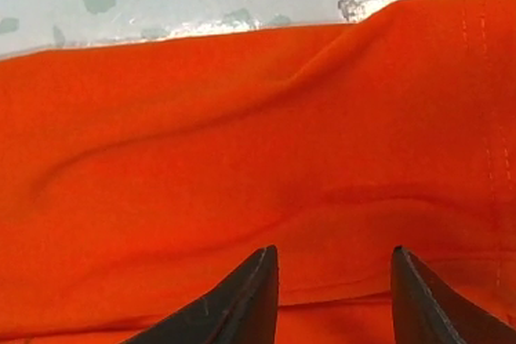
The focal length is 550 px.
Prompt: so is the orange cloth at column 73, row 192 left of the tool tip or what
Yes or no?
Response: Yes

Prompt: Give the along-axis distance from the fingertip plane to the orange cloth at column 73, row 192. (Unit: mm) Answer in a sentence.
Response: The gripper's remaining advance to be level with the orange cloth at column 73, row 192 is 60mm.

